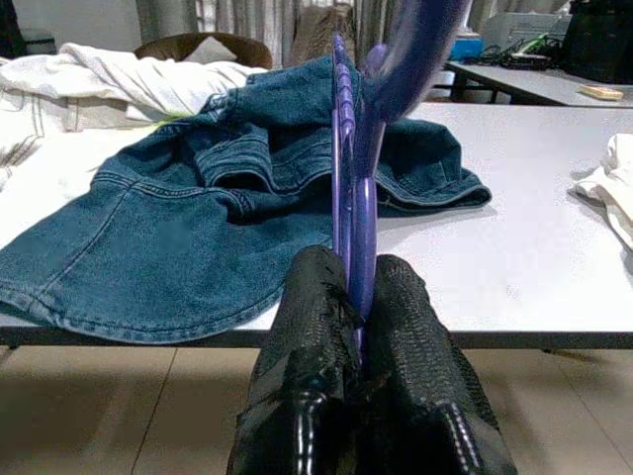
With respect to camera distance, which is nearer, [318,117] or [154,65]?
[318,117]

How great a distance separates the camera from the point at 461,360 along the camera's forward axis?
0.063 m

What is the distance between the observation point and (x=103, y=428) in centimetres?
89.9

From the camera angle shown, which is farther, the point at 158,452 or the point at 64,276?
the point at 158,452

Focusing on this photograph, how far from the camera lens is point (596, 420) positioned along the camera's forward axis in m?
0.982

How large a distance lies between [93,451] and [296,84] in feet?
3.000

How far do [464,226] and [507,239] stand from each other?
3.9 cm

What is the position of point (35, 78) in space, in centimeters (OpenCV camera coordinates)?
(-33.0, -18.4, 47.4)

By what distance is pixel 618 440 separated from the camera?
0.935m

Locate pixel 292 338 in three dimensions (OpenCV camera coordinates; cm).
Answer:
(-0.3, 1.6, 6.1)

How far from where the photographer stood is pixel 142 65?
496 millimetres

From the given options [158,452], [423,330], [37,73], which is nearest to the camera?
[423,330]

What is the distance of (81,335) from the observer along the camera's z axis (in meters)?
0.239

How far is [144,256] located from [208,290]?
58 millimetres

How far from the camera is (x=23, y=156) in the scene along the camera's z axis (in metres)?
0.400

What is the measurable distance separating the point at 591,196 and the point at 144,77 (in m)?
0.528

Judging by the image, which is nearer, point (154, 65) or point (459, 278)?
point (459, 278)

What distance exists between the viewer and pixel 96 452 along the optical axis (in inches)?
33.62

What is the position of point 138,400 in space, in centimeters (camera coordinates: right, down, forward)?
(-42.1, 40.3, 96.2)

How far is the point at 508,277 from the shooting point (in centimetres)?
30.2

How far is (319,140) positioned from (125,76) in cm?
29.9

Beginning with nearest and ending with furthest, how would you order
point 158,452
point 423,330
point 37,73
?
point 423,330, point 37,73, point 158,452

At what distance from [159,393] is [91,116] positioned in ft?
2.436
